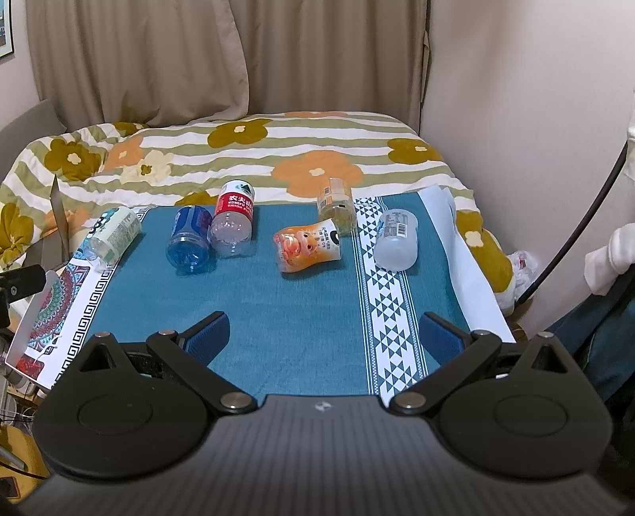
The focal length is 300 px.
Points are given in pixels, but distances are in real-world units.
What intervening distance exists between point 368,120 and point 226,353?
1242mm

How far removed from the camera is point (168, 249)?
369mm

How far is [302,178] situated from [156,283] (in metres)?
0.618

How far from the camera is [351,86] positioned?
4.468ft

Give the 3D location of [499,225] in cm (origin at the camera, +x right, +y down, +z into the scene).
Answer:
(61.5, -7.3, 88.8)

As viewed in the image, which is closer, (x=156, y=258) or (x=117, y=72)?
(x=156, y=258)

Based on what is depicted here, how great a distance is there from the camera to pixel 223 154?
103.3 cm

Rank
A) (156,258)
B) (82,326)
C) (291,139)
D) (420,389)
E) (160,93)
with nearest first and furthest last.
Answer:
(420,389)
(82,326)
(156,258)
(291,139)
(160,93)

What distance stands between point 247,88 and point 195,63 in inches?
12.46

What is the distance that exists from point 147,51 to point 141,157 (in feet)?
2.038

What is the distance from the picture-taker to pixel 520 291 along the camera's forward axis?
694mm

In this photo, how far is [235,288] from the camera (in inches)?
15.22

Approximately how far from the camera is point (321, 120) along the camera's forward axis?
1.194 meters

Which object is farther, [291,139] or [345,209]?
[291,139]

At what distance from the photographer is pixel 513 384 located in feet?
0.177

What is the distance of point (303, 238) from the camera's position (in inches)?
14.81

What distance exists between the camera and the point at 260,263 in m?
0.419

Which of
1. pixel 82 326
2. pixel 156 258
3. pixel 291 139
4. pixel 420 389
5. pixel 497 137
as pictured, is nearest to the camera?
pixel 420 389

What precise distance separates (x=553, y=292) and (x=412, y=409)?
879 millimetres

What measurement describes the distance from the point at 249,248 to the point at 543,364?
16.25 inches

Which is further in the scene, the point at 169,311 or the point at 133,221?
the point at 133,221

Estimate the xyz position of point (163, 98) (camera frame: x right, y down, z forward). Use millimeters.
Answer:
(-835, -785, 1258)

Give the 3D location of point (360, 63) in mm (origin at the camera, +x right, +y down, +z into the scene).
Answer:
(192, -920, 1270)
